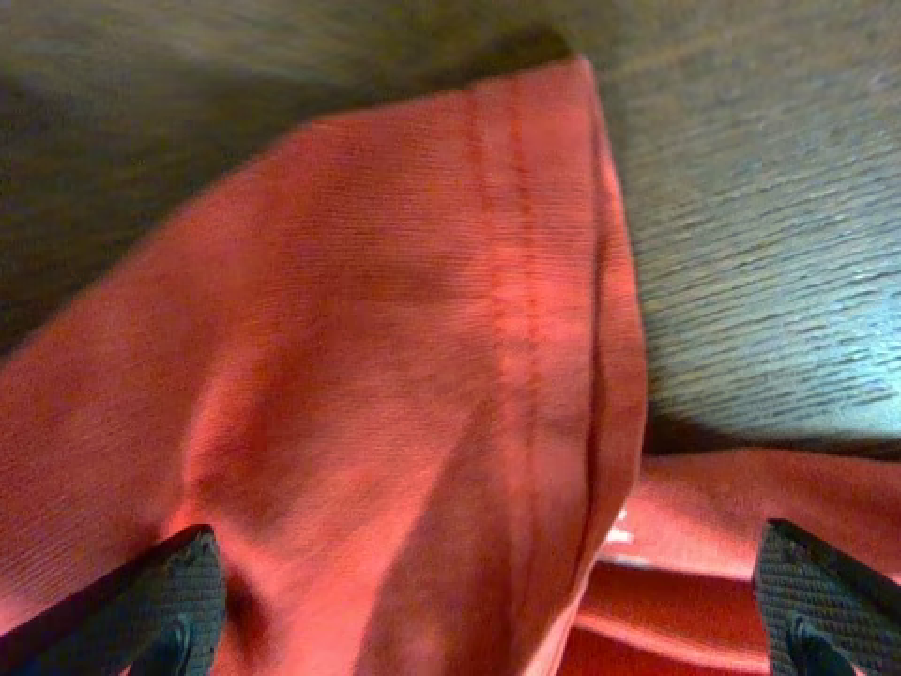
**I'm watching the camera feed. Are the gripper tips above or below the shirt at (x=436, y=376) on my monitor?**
below

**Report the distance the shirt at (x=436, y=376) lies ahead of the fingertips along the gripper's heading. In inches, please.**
around 0.7 in

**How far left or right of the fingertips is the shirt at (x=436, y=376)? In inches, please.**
left by 0.3 in

